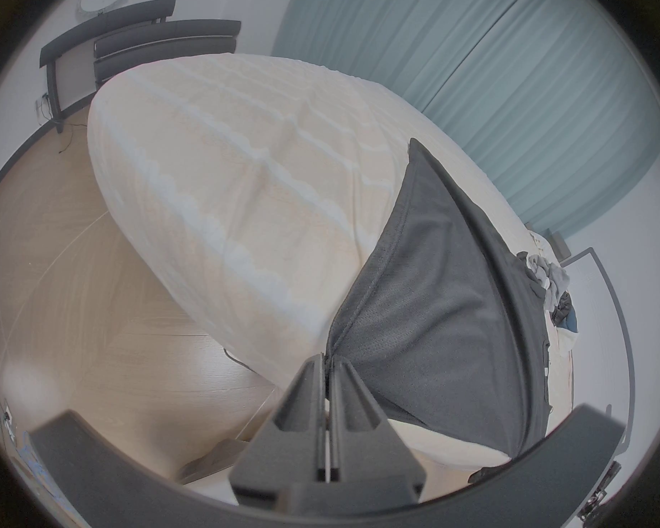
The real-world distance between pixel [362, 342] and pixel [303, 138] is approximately 0.200m.
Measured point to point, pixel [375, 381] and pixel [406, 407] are 0.040m apart.
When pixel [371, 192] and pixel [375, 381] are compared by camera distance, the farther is pixel [371, 192].
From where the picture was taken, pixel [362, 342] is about 0.113m away.
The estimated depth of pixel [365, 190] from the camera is 0.173m.
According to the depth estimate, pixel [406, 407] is 0.116m from the camera.
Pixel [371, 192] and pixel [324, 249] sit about 0.089m from each other.
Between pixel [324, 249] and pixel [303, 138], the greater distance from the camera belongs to pixel [303, 138].
